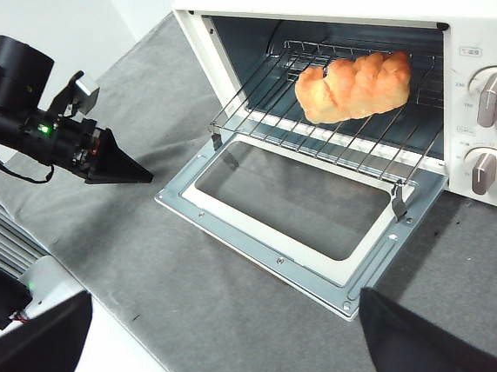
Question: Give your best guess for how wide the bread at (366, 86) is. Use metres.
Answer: 0.057 metres

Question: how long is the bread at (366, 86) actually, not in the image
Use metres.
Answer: 0.103 metres

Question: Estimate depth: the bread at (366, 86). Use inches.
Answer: 14.3 inches

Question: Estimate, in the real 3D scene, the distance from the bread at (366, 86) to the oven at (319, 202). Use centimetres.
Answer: 14.0 centimetres

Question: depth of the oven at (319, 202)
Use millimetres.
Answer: 452 millimetres

